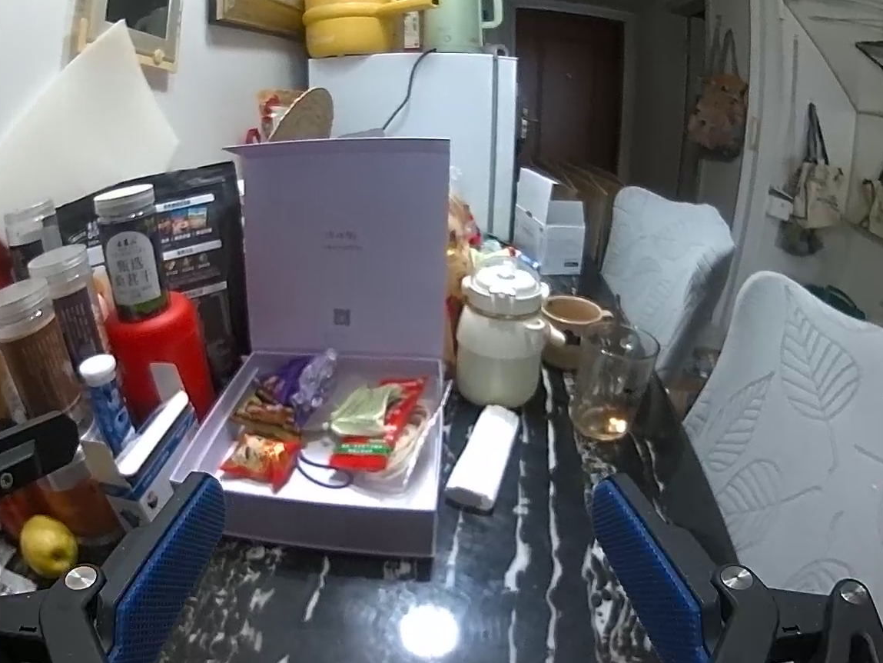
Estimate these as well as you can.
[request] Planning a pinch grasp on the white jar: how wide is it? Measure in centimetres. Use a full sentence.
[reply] The physical width of the white jar comes out to 9.2 cm.
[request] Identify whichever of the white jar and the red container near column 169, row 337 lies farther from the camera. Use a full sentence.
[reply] Of the white jar and the red container near column 169, row 337, the one sitting further away is the white jar.
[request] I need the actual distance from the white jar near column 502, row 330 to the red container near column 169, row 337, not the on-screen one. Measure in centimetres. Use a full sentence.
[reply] Going straight from the white jar near column 502, row 330 to the red container near column 169, row 337 covers 32.5 cm.
